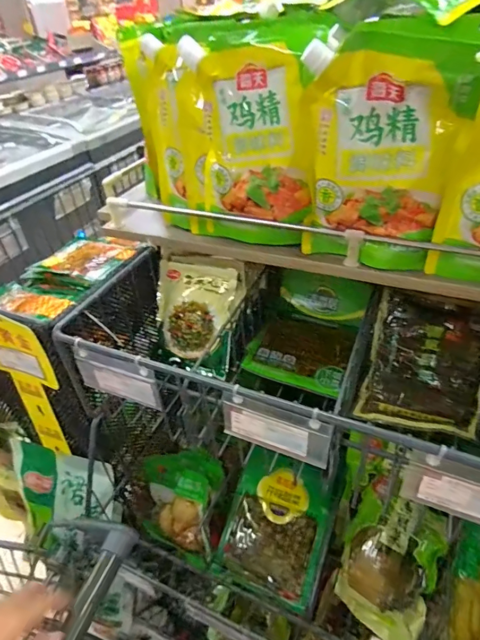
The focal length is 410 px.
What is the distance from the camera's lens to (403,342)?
0.501 metres

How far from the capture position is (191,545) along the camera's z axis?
63.7cm

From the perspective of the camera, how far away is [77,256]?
2.437ft

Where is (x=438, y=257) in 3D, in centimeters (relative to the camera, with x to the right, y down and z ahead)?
(20.6, -6.5, 42.4)

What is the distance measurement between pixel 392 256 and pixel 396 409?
0.592 ft

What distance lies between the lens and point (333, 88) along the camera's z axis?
1.185 ft

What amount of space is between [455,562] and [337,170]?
1.714 feet

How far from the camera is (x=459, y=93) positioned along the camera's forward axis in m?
0.316

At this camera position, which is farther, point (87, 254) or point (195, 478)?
point (87, 254)

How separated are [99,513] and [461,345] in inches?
20.96

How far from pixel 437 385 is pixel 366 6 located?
0.401 m

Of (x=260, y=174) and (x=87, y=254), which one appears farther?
(x=87, y=254)

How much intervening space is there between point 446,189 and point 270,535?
53.5cm

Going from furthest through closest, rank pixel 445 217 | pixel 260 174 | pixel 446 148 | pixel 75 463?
1. pixel 75 463
2. pixel 260 174
3. pixel 445 217
4. pixel 446 148

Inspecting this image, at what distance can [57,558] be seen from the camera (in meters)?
0.527

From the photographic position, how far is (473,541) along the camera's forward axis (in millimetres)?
531

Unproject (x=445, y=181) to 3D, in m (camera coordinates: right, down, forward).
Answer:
(0.187, -0.126, 0.371)

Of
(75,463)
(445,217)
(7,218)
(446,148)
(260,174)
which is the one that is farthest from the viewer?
(7,218)

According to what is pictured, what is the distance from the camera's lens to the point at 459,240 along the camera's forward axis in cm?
40.1

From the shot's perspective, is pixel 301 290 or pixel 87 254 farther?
pixel 87 254

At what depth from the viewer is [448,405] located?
0.458 meters

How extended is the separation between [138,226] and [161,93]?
0.603 feet

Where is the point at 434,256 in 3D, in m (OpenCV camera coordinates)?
(0.202, -0.067, 0.425)
